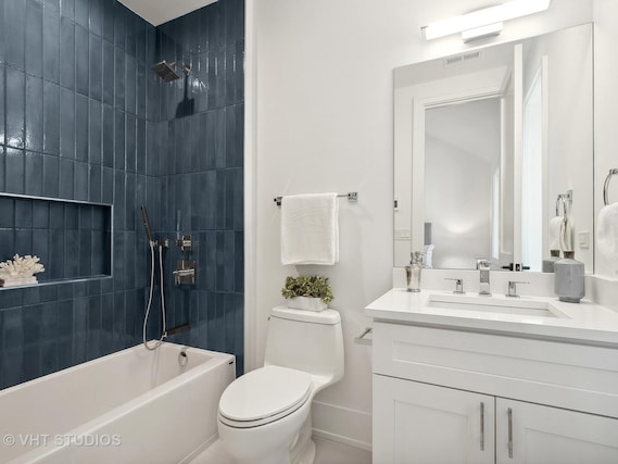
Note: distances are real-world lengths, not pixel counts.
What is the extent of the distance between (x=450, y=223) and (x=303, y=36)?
1395mm

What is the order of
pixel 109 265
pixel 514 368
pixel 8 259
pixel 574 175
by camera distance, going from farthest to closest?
pixel 109 265 → pixel 8 259 → pixel 574 175 → pixel 514 368

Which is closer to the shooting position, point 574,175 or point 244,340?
point 574,175

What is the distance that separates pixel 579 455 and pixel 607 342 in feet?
1.15

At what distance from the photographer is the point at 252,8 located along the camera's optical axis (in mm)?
2039

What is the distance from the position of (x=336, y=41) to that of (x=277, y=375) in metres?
1.83

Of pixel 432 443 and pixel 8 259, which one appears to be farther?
pixel 8 259

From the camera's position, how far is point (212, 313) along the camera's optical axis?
2.09m

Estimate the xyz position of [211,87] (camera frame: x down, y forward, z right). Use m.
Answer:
(-0.94, 2.11, -0.64)

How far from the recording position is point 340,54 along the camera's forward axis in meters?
1.82

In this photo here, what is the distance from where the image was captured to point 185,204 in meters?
2.20

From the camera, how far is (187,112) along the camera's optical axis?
2.20 m

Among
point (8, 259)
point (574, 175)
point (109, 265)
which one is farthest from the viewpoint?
point (109, 265)

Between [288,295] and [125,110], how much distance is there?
1605 mm

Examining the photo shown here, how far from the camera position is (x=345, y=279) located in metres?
1.81

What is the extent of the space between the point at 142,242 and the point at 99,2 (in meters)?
1.50

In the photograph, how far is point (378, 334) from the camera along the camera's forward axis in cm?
122

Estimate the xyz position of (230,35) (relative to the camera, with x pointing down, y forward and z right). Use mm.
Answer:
(-1253, 2063, -499)

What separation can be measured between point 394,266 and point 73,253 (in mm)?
1846

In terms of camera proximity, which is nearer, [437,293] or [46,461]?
[46,461]

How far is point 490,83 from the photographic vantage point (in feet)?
4.99

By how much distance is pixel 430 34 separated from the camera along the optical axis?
158 cm

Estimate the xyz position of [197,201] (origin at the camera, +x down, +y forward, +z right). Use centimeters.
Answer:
(-20, 215, -74)
